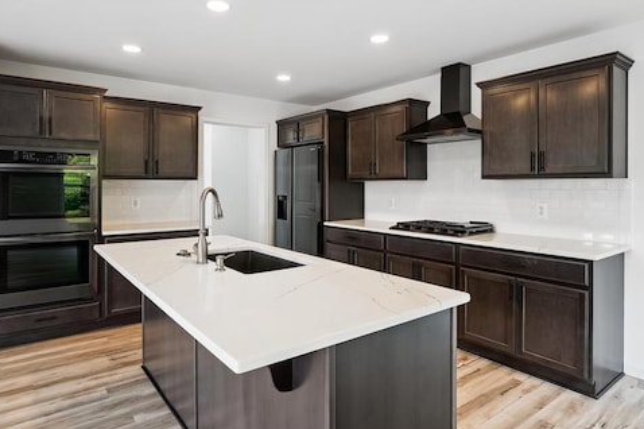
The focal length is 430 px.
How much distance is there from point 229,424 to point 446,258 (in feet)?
7.37

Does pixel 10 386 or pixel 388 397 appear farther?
pixel 10 386

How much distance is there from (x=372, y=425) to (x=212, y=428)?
968mm

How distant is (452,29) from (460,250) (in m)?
1.66

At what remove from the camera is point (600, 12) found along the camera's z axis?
9.27ft

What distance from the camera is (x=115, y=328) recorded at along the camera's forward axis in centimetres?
399

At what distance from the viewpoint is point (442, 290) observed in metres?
1.71

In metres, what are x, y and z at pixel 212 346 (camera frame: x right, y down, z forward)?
(-0.30, 0.36, 1.14)

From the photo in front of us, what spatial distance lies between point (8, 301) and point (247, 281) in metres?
2.75

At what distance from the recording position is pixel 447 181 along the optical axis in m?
4.27

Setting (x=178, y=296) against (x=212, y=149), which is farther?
(x=212, y=149)

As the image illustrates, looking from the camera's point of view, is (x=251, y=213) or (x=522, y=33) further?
(x=251, y=213)

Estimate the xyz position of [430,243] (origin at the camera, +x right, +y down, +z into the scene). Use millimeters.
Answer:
(917, 246, 3622)

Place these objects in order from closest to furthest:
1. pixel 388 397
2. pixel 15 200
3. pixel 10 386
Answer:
pixel 388 397 < pixel 10 386 < pixel 15 200

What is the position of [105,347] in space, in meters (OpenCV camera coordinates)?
(-1.80, 1.11, 3.51)

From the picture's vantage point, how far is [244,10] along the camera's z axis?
2768 mm

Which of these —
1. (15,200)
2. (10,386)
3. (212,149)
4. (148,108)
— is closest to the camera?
(10,386)

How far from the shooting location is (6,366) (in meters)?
3.12

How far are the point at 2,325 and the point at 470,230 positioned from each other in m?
3.93

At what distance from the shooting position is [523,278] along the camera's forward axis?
3.03 meters

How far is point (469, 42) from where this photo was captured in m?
3.37

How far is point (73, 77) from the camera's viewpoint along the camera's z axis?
4.15m

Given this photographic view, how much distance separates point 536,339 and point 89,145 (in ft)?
12.8
